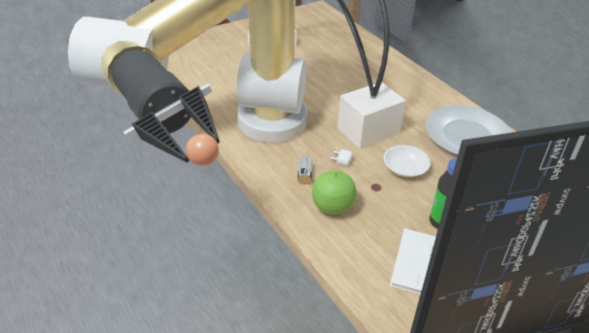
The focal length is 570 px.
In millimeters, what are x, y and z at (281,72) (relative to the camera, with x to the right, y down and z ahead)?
(-24, -176, 1056)

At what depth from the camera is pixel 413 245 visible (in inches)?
36.42

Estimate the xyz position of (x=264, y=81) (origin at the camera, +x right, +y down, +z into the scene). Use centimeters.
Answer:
(-5.5, -16.1, 106.6)

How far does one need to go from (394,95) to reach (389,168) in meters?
0.161

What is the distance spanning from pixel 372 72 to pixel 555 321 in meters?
0.800

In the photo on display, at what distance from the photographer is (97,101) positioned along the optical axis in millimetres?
2557

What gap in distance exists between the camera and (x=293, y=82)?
1.059 m

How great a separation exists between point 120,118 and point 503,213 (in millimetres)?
2188

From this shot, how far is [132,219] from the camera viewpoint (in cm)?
203.0

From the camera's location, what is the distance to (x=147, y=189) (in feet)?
7.036

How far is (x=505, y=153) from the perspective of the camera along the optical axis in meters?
0.447

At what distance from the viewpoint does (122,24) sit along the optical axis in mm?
895

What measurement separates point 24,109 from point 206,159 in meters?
2.099

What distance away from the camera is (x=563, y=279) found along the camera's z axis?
0.608 m
